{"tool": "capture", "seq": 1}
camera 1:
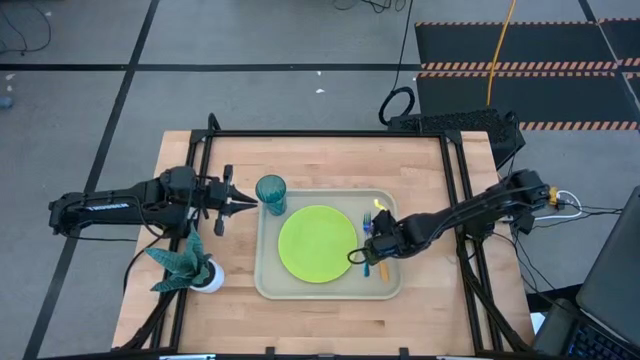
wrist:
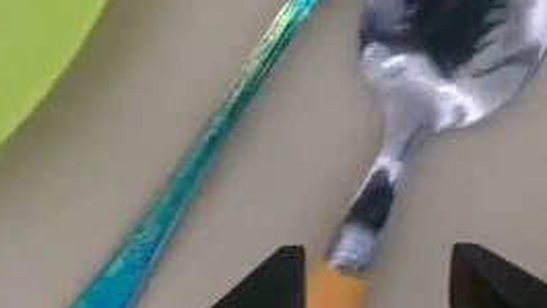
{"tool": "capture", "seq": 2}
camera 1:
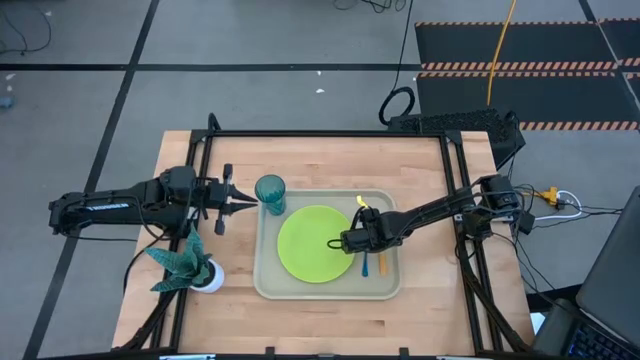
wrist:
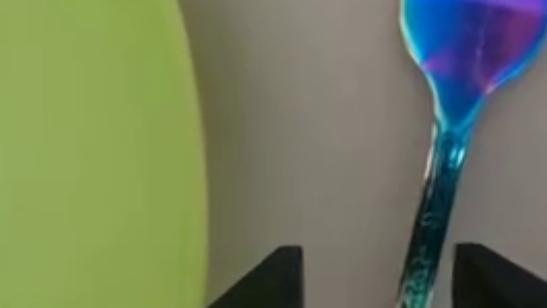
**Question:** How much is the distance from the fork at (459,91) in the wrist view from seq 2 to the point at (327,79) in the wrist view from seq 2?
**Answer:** approximately 2.3 centimeters

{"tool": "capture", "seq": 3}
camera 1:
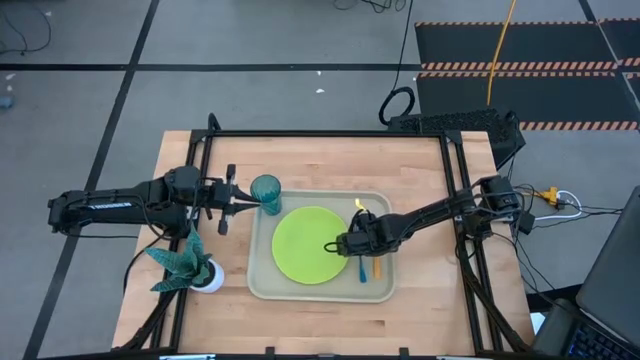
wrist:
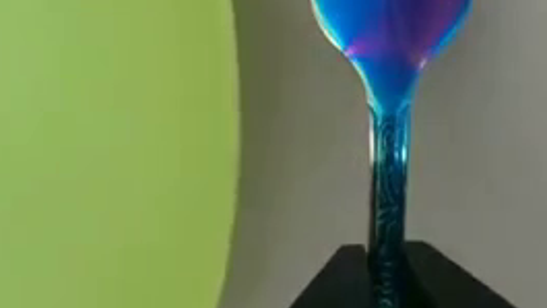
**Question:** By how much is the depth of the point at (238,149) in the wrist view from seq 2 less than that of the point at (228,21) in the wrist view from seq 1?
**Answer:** 3.8 centimeters

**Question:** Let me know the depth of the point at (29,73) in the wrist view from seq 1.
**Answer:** approximately 14.9 centimeters

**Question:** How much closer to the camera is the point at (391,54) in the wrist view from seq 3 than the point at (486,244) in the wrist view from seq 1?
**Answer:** 6.1 centimeters

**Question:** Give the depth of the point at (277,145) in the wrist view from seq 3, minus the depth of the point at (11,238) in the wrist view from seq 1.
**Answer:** -4.8 centimeters

